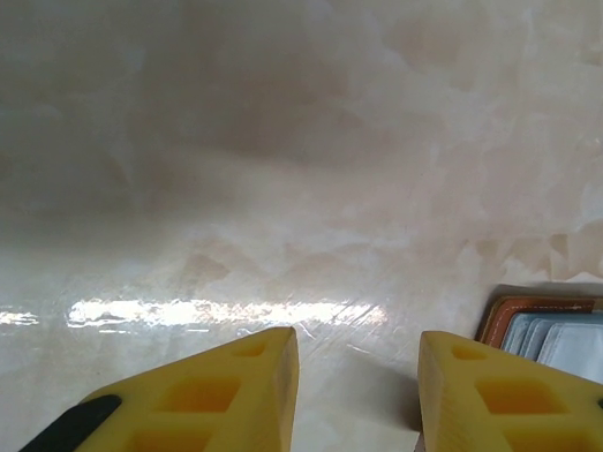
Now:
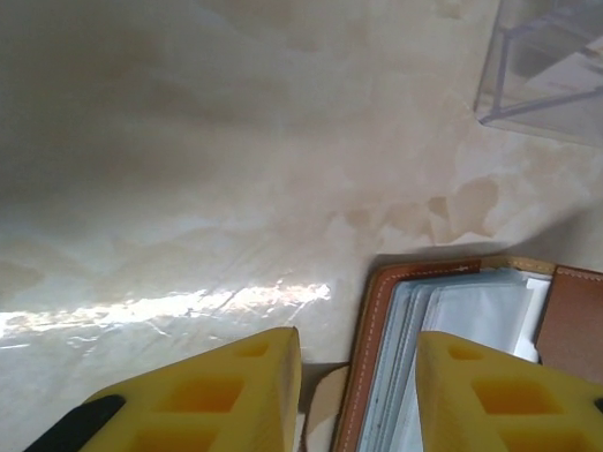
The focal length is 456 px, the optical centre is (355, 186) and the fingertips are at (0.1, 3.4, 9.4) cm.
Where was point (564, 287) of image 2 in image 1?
out of view
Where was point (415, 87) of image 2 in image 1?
[553, 127]
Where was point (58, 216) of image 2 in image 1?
[248, 220]
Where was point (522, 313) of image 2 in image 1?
out of view
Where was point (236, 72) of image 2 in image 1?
[404, 105]
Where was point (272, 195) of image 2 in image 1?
[417, 219]
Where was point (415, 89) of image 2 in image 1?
[553, 129]
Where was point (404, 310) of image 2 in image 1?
[519, 342]
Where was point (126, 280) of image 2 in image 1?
[289, 283]
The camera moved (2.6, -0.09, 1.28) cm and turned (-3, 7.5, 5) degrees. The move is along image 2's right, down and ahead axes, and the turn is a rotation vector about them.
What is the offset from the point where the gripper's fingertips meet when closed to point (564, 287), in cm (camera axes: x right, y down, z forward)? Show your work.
Same point in image 1: out of view, so can't triangulate
Depth by eye ~ 20.8 cm
Right of the camera = (x - centre x) * depth / focal length = (564 - 355) * 20.8 / 456 = 9.5 cm
Down from the camera = (y - centre y) * depth / focal length = (287 - 186) * 20.8 / 456 = 4.6 cm
Offset = (right, down, depth) - fingertips = (9.5, 4.6, 20.8) - (0.1, 3.4, 9.4) = (9.4, 1.2, 11.4) cm
Is that point where the fingertips would close? no
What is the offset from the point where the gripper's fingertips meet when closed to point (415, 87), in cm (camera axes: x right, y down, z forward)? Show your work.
Same point in image 1: (553, 127)
Lens distortion: small
Corrected for the turn = (553, 127) rotated by (3, -7.5, -5) degrees = (480, 92)
Shift in x = 480 - 415 = 65 px
Pixels from centre = 480 - 355 = 125 px
Depth = (focal length * move right - pixels from centre * move ahead) / shift = (456 * 2.6 - 125 * 1.28) / 65 = (1185.6 - 160) / 65 = 1025.6 / 65 = 15.8 cm
Right of the camera = (x - centre x) * depth / focal length = (415 - 355) * 15.8 / 456 = 2.1 cm
Down from the camera = (y - centre y) * depth / focal length = (87 - 186) * 15.8 / 456 = -3.4 cm
Offset = (right, down, depth) - fingertips = (2.1, -3.4, 15.8) - (0.1, 3.4, 9.4) = (2.0, -6.8, 6.4) cm
Is that point where the fingertips would close? no
